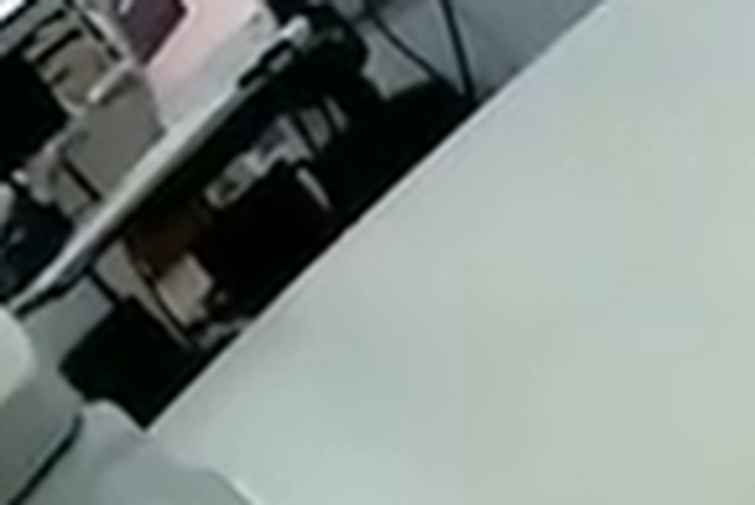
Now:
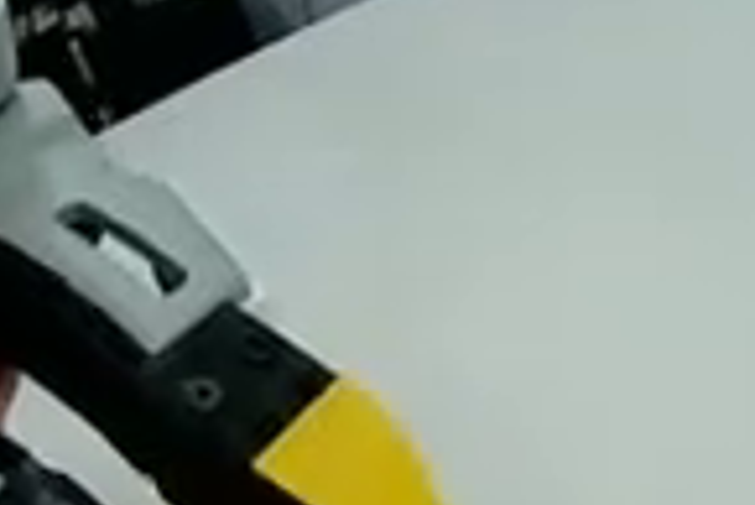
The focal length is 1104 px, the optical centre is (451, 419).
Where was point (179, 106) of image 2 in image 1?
[451, 152]
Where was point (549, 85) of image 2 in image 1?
out of view
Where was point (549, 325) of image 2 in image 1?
out of view
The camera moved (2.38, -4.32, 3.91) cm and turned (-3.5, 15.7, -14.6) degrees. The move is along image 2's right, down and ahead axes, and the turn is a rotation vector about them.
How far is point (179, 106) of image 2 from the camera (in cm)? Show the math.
Match in image 1: (451, 152)
Lens distortion: too large to triangulate
Depth: about 59.5 cm
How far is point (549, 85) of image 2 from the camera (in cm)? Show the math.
Match in image 1: out of view, so can't triangulate
Depth: about 42.6 cm
